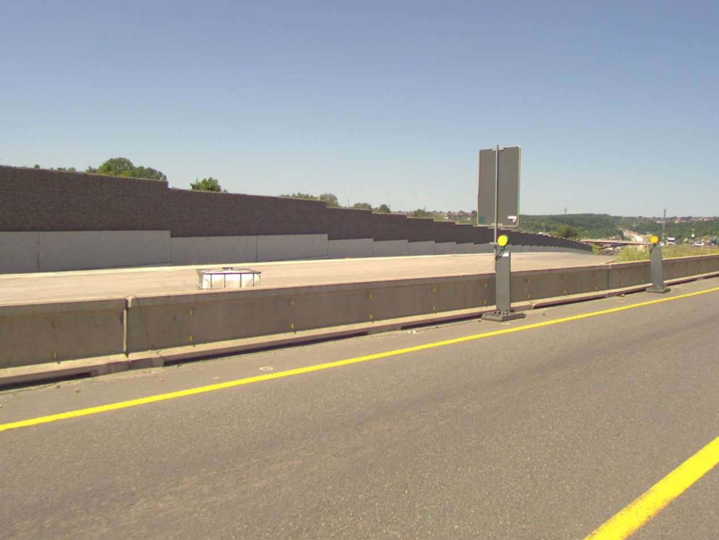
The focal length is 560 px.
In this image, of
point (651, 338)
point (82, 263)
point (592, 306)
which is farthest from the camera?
point (82, 263)

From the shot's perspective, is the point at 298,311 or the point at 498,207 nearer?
the point at 298,311

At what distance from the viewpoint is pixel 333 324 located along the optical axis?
820 centimetres

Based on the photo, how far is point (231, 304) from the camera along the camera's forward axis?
23.1 feet

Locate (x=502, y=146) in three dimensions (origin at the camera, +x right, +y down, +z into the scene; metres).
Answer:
(3.76, -3.14, 15.04)

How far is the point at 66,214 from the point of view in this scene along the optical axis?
28648 millimetres

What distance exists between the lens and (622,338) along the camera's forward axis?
8466 mm

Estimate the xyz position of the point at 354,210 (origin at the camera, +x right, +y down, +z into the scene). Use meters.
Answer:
(-0.58, -5.93, 57.72)

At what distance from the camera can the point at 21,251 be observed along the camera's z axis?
26316mm

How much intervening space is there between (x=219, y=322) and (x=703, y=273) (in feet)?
61.4

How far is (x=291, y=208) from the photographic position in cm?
4745

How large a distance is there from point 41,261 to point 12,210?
9.17 feet

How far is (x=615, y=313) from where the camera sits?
11149 millimetres

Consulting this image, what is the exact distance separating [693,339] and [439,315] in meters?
3.62

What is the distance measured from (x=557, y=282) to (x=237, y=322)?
314 inches

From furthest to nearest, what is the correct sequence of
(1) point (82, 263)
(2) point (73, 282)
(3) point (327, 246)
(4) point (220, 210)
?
1. (3) point (327, 246)
2. (4) point (220, 210)
3. (1) point (82, 263)
4. (2) point (73, 282)

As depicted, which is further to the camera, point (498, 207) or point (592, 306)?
point (498, 207)

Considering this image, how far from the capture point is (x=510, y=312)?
10434mm

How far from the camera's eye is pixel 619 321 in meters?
10.0

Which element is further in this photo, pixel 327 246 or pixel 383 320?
pixel 327 246

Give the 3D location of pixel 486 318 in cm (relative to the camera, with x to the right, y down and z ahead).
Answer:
(224, 83, 1025)

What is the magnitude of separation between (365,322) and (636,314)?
547 centimetres

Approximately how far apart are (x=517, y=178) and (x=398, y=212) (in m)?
53.3
